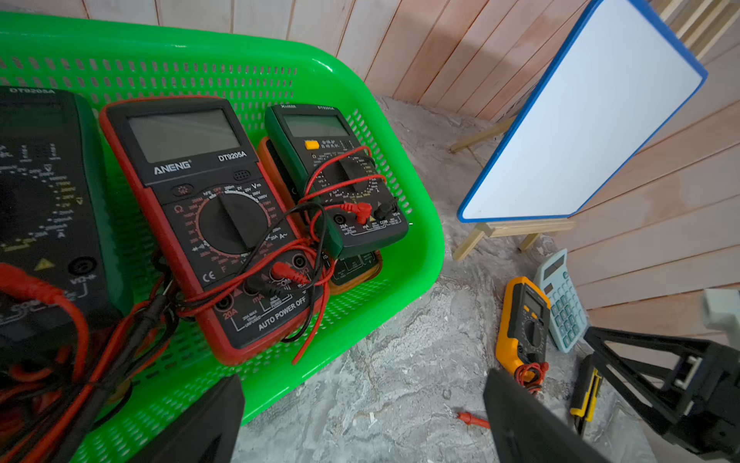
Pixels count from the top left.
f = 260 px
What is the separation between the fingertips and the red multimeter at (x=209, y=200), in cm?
15.5 centimetres.
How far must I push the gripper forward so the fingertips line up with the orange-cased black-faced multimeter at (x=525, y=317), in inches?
8.9 inches.
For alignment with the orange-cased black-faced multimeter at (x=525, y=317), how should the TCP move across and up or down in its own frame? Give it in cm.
Right by 23.8 centimetres, then down by 18.2 centimetres.
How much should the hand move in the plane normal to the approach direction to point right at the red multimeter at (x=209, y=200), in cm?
Left by 10.7 centimetres, then up by 2.8 centimetres.
